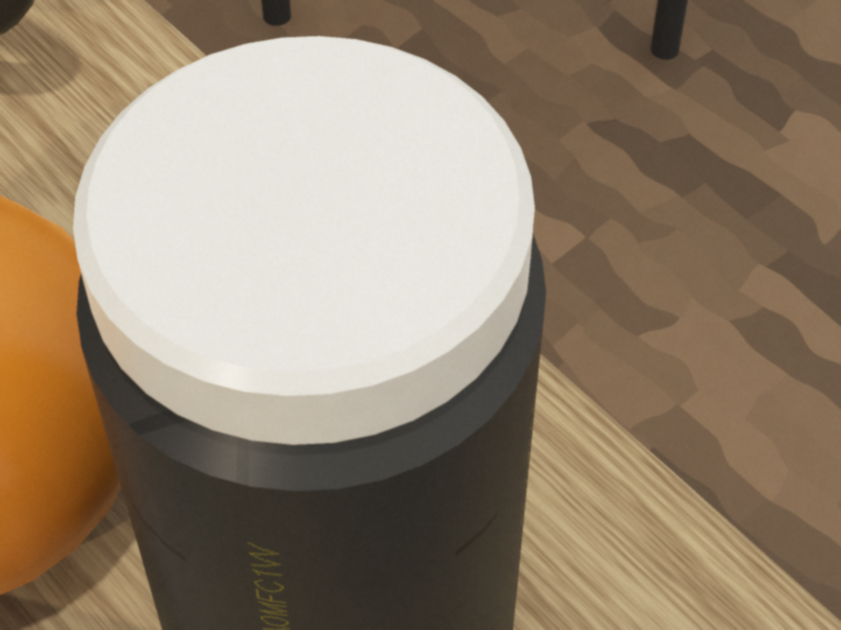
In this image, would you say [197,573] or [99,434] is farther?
[99,434]

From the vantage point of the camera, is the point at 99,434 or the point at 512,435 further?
the point at 99,434

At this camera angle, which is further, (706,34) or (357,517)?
(706,34)

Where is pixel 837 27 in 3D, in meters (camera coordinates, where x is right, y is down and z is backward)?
(0.408, -0.281, -1.695)

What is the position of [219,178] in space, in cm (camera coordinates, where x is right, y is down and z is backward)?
(-2.5, -1.7, -21.9)

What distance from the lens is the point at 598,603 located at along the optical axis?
0.326 m

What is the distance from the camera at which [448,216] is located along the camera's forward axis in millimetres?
215

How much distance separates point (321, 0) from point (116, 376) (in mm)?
1529

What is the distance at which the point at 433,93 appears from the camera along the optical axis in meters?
0.227

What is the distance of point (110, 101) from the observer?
0.400 metres

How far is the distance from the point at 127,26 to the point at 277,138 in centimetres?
20.3

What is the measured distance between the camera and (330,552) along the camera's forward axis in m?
0.229

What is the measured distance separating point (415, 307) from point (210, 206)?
3.0 cm

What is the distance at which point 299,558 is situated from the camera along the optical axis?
23.0 centimetres

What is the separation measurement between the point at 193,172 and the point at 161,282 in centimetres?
1.7

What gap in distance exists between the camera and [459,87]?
0.228 meters

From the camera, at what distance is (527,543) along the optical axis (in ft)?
1.093
